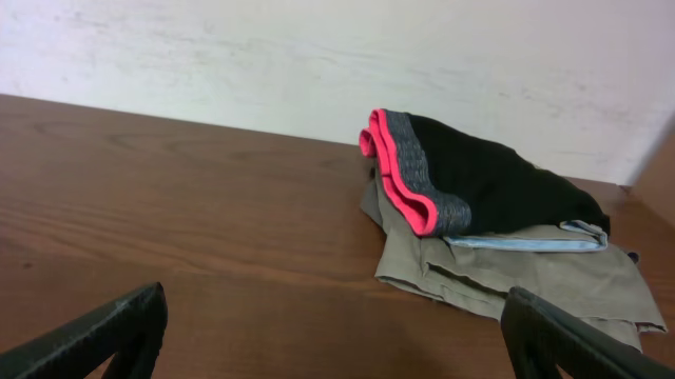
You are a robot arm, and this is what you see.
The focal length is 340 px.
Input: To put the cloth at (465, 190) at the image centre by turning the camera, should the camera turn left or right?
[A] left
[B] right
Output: B
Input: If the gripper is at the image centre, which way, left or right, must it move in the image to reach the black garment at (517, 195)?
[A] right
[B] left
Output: A
